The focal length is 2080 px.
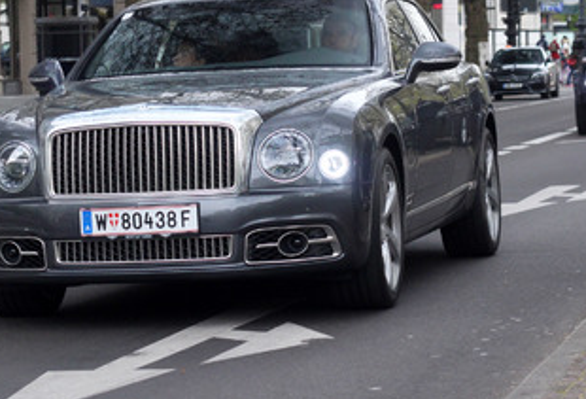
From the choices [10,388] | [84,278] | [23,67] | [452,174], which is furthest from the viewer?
[23,67]

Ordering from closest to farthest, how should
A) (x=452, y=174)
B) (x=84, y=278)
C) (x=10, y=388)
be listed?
(x=10, y=388) < (x=84, y=278) < (x=452, y=174)

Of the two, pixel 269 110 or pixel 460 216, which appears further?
pixel 460 216

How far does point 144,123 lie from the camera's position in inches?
358

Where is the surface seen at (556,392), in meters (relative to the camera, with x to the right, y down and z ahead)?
(0.89, 0.65, 7.11)

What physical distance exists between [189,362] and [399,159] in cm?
217

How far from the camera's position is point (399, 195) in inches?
399

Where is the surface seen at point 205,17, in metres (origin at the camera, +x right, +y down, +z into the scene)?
(-0.47, -0.96, 11.02)

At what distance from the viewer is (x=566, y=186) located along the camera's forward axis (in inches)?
736

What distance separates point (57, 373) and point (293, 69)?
2.92 metres

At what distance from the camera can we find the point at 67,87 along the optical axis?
407 inches

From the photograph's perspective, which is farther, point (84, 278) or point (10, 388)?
point (84, 278)

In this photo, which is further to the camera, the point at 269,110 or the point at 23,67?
the point at 23,67

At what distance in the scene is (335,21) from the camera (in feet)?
35.9

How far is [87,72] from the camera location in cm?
1080

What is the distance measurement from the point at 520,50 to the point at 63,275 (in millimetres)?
49241

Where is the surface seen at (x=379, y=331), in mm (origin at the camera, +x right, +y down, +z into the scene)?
(377, 581, 9202)

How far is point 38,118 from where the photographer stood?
939 cm

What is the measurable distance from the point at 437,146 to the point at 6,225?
110 inches

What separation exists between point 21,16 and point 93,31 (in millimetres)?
4219

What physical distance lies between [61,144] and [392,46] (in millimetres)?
2433

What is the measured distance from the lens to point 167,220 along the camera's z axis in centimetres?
906

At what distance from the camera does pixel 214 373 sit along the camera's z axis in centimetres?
808
